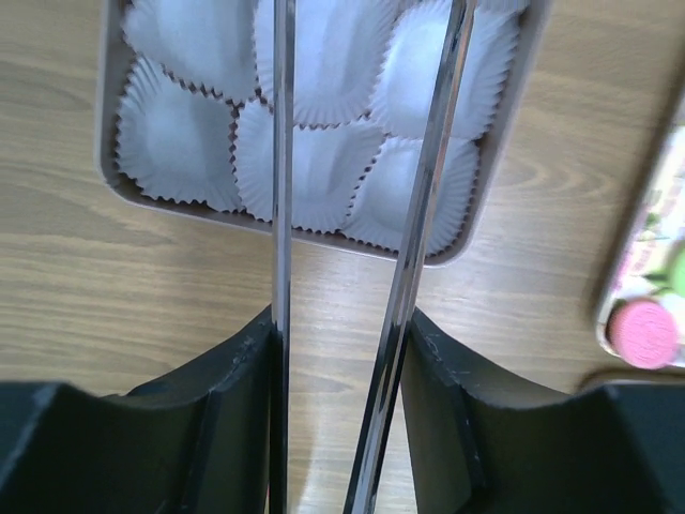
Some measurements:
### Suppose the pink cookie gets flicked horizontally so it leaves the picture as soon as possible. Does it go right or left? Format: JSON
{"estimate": "right"}

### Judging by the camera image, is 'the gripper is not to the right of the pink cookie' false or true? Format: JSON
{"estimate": "true"}

